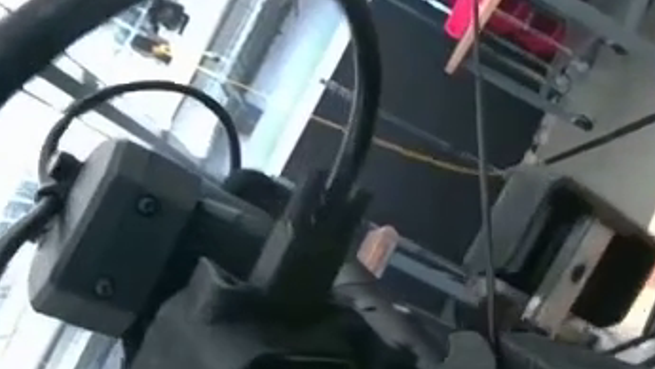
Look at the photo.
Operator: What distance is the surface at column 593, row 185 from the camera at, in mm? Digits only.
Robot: 3350
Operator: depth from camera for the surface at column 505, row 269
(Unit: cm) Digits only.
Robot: 16.2
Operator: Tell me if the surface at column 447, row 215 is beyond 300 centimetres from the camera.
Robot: yes
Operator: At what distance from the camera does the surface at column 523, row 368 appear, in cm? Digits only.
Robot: 7.9
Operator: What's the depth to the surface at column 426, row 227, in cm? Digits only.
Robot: 458.1
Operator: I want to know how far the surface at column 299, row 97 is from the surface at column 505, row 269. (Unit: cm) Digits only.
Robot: 484.7
